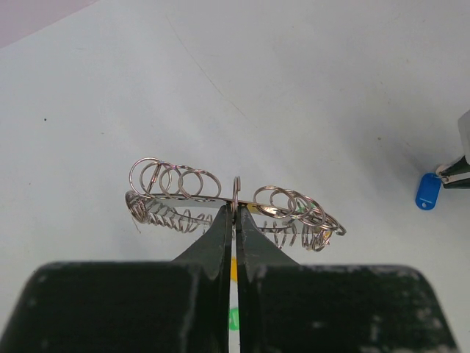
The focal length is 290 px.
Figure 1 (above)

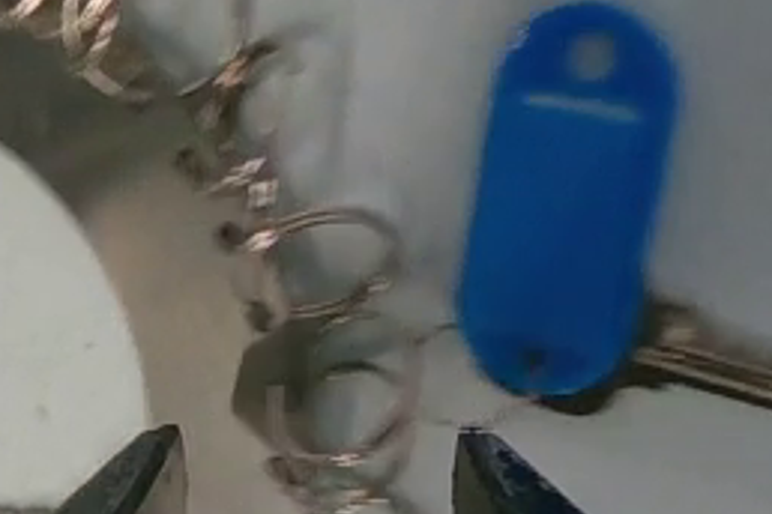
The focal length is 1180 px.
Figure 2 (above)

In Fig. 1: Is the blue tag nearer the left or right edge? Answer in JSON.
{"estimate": "right"}
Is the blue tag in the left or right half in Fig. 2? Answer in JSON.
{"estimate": "right"}
